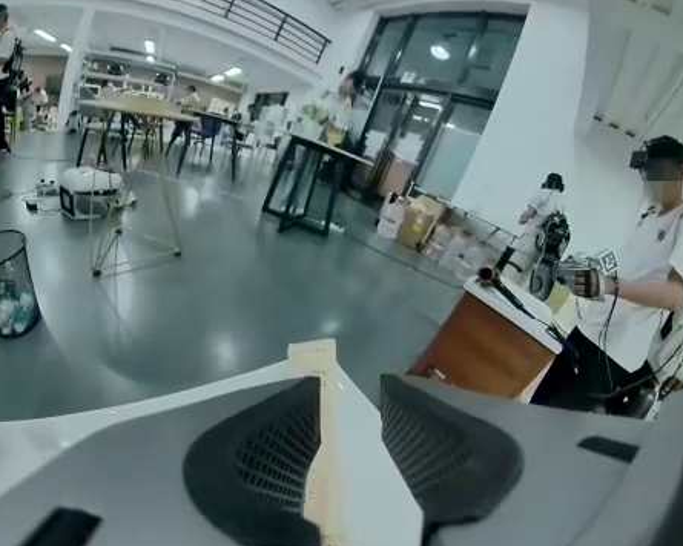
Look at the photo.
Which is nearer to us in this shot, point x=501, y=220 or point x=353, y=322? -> point x=353, y=322
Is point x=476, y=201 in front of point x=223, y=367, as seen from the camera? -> no
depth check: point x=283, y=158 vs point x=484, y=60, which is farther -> point x=484, y=60
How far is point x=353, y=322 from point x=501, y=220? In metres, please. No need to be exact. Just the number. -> 2.6
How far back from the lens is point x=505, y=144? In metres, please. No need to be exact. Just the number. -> 2.5
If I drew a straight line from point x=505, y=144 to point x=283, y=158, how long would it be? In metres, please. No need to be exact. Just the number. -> 2.9
